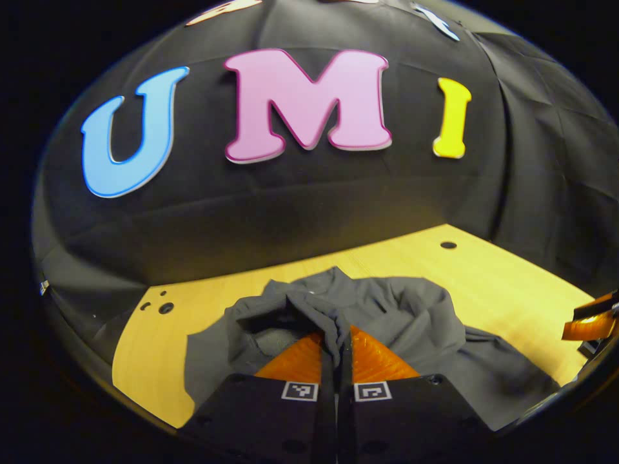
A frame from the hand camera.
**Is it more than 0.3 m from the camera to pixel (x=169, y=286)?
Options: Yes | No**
Yes

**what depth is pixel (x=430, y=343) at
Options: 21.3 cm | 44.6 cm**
21.3 cm

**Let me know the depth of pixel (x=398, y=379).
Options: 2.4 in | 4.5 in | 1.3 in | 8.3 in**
2.4 in

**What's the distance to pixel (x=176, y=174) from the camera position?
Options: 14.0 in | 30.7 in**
14.0 in

